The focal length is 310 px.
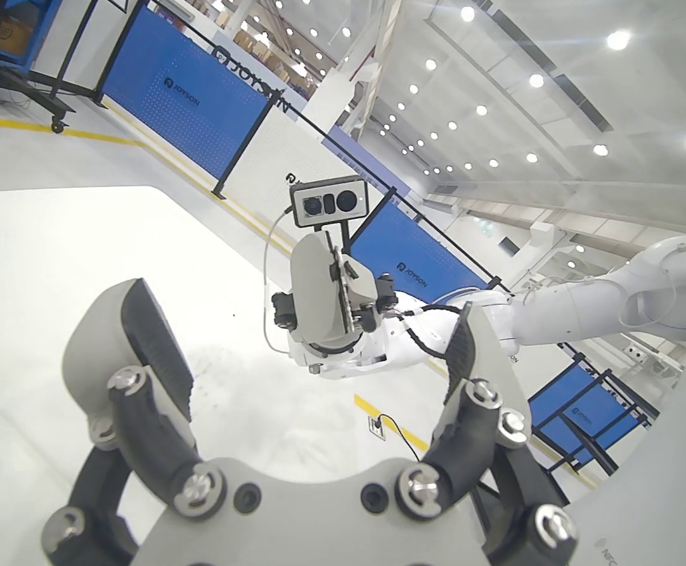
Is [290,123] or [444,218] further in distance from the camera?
[444,218]

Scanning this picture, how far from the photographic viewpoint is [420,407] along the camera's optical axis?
2.605 metres

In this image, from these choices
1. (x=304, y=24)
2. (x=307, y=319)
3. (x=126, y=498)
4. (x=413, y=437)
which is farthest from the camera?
(x=304, y=24)

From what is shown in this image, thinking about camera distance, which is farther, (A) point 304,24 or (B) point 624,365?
(A) point 304,24

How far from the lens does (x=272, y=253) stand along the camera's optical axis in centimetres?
318.6

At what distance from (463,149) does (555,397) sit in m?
5.357

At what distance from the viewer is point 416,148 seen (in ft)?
23.031

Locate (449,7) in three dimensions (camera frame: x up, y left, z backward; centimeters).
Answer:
(438.4, -171.2, -477.0)

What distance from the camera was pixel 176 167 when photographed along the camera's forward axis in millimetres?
3087

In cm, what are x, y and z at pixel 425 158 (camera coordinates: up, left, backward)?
(283.9, -188.5, -709.1)

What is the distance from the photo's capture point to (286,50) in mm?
6303

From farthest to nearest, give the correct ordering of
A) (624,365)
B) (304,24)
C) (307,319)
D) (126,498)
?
(304,24) > (624,365) > (126,498) > (307,319)

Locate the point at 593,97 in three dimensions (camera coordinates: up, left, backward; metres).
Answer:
(2.857, -3.869, -4.696)

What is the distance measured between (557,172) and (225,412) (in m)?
7.784

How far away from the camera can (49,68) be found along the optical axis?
2301mm

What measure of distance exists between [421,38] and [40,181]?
20.817 ft

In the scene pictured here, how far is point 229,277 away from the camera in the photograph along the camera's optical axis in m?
0.569

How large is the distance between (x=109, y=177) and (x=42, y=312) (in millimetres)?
2308

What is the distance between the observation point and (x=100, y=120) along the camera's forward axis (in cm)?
260.9

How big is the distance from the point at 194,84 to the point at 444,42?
4612mm

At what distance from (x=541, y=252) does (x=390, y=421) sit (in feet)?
19.366

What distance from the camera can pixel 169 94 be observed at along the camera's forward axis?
2.906 m
